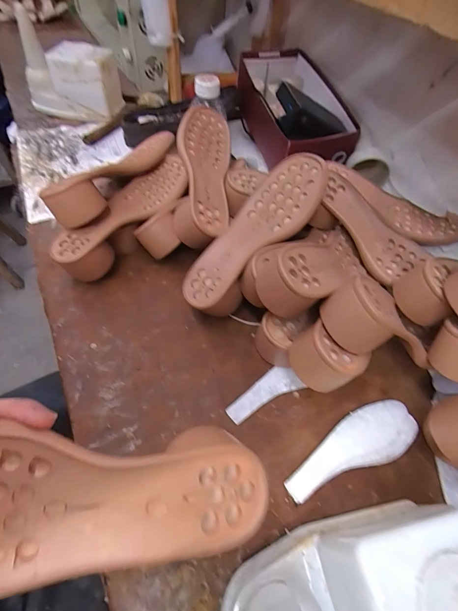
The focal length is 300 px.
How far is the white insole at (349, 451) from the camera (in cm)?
33.2
